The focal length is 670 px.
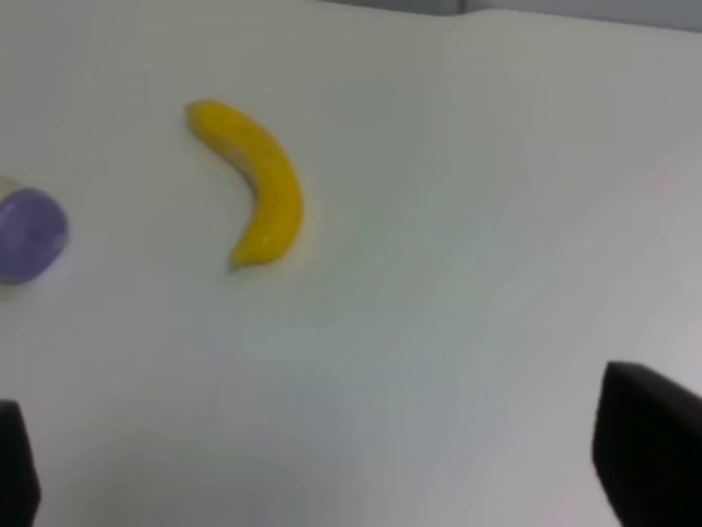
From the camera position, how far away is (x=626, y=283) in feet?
1.459

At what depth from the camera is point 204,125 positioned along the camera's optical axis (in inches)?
20.10

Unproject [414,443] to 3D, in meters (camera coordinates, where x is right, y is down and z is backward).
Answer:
(0.033, 0.095, -0.389)

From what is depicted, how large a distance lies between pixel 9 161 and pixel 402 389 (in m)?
0.360

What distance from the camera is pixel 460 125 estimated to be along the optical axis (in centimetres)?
53.4

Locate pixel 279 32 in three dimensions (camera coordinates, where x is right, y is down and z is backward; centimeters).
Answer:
(-7.0, -22.0, -60.9)

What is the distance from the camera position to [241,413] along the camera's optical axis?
1.327ft

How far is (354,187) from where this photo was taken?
1.646 ft

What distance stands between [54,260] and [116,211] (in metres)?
0.057

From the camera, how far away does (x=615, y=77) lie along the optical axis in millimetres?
557

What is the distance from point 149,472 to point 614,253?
32.7 centimetres

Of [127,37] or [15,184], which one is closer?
[15,184]

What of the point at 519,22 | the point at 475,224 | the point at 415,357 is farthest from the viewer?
the point at 519,22

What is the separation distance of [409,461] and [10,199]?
0.982 feet

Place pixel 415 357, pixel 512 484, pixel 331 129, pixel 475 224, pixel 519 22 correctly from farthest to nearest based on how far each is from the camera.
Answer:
pixel 519 22, pixel 331 129, pixel 475 224, pixel 415 357, pixel 512 484

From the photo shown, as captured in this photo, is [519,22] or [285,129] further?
[519,22]

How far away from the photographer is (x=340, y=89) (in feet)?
1.847

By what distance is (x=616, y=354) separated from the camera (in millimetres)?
416

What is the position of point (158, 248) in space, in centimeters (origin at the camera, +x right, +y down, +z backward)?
(-14.1, -2.1, -47.8)

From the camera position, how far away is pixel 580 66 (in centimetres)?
56.6

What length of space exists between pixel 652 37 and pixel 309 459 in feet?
1.518

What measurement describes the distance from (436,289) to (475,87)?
0.203 meters

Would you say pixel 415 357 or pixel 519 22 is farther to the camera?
pixel 519 22
